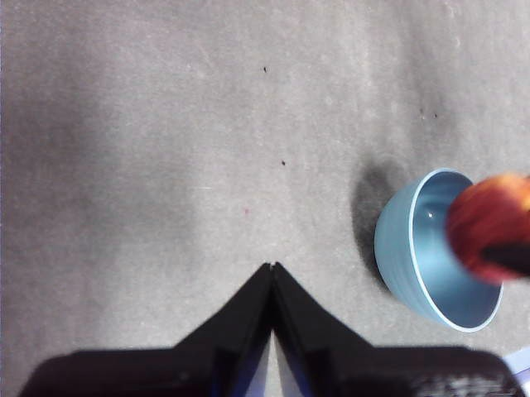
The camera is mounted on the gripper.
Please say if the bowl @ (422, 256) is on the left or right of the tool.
right
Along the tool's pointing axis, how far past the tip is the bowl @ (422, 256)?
roughly 19 cm
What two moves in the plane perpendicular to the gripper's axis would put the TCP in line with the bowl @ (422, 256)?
right 13 cm, down 9 cm
